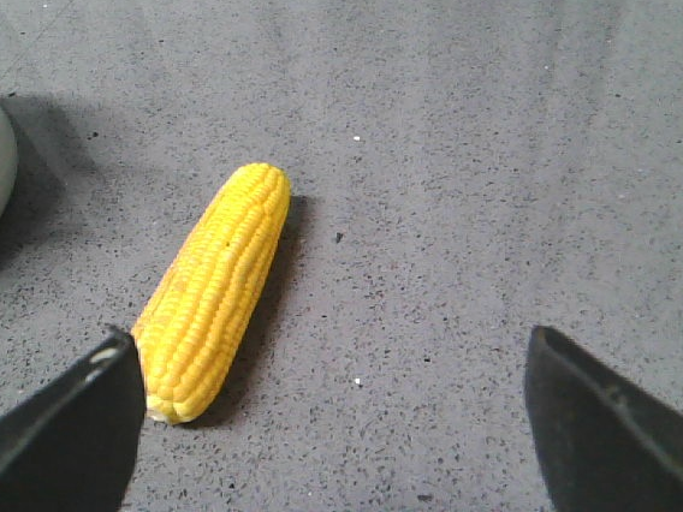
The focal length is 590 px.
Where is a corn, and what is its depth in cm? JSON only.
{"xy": [189, 328], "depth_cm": 27.1}
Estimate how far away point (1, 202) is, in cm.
37.9
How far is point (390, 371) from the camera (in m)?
0.296
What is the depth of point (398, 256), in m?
0.346
